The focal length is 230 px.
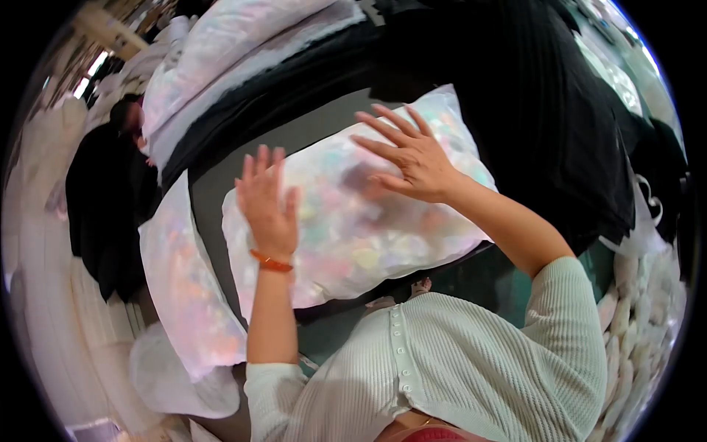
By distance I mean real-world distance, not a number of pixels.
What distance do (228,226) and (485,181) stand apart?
530mm

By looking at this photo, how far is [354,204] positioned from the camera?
0.356 metres

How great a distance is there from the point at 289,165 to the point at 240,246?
0.191 meters

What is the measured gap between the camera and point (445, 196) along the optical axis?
27.4 centimetres

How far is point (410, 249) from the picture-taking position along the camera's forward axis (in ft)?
1.172

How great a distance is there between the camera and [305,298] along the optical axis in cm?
42.7

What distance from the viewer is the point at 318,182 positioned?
37.6cm

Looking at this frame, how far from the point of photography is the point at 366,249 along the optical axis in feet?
1.189

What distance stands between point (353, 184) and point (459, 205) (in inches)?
6.54

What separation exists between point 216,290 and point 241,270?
0.716 feet

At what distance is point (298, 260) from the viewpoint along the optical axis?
1.339 feet

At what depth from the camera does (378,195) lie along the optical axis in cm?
34.6

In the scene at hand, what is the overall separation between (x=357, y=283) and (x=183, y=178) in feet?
2.212

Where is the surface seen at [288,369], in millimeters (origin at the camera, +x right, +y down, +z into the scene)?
(-94, 211, 289)

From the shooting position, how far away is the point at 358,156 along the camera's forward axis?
0.354 metres

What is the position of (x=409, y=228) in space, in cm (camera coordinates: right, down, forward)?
(9.4, -0.3, 35.0)

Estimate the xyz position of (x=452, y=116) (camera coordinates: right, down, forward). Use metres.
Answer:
(0.209, -0.235, 0.390)

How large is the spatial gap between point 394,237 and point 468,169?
0.180 meters
